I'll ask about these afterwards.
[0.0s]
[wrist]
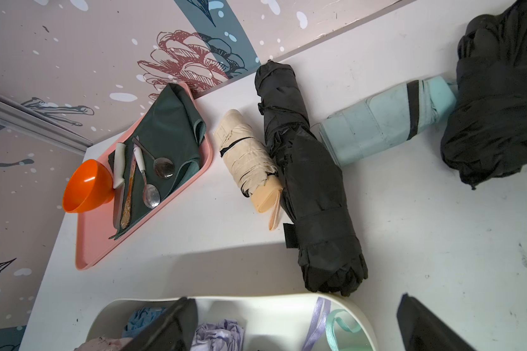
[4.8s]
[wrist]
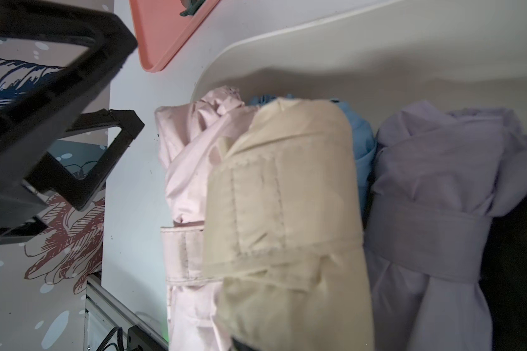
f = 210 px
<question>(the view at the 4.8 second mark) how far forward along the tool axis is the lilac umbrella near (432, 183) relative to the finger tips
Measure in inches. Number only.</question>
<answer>1.0</answer>
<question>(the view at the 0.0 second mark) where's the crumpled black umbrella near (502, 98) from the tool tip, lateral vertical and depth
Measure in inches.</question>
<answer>right by 7.2, up by 2.7, forward by 5.5</answer>
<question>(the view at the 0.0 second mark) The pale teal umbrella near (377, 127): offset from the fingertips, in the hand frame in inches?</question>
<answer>right by 3.9, up by 1.3, forward by 7.8</answer>
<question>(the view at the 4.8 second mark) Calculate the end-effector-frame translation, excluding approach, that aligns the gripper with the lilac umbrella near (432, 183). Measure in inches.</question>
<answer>right by 2.5, up by 1.8</answer>
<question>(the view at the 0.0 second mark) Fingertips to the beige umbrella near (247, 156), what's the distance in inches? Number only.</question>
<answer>9.5</answer>
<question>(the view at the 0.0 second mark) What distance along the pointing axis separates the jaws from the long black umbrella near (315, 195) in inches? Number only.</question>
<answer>5.7</answer>
